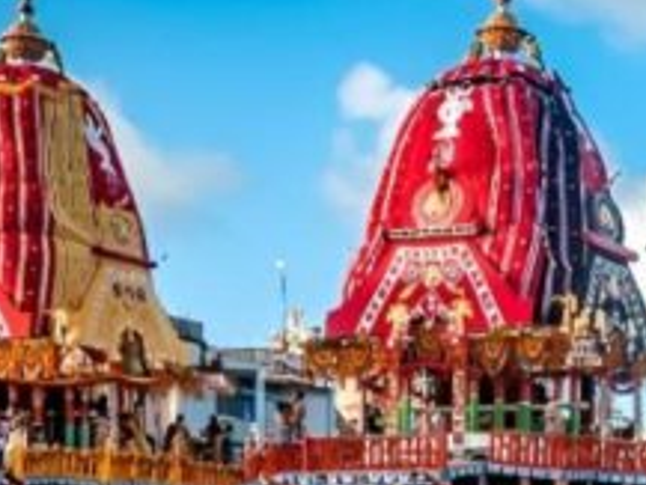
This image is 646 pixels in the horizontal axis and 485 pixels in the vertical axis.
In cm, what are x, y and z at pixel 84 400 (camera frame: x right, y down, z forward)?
(-491, 328, 6094)

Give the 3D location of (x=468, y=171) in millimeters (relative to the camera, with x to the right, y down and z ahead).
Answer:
(2849, -1403, 56585)

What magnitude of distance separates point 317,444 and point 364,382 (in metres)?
4.10

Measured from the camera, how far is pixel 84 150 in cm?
6285

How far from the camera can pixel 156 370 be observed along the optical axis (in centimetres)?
6173

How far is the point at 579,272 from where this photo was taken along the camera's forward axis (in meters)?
56.7

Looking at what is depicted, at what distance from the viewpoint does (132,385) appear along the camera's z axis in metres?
61.4

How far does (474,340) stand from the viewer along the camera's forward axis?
54867 mm

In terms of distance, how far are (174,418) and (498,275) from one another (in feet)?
34.8

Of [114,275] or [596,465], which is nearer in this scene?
[596,465]

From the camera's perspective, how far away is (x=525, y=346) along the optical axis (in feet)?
177

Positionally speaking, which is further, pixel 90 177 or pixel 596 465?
pixel 90 177

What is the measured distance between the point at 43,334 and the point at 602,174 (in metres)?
11.9

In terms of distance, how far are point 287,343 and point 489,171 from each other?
229 inches

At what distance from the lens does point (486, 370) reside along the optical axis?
5509cm

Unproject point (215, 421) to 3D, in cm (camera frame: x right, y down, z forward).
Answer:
(-236, 398, 6484)

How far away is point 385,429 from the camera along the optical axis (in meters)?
56.6

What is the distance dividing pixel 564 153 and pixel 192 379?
10475 millimetres

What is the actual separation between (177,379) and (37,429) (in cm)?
417

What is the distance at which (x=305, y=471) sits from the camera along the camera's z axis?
53.5m
